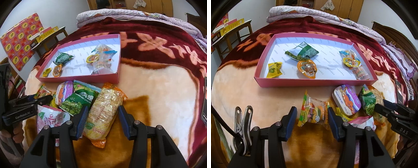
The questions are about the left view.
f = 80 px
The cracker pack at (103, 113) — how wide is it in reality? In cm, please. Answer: Approx. 3.9 centimetres.
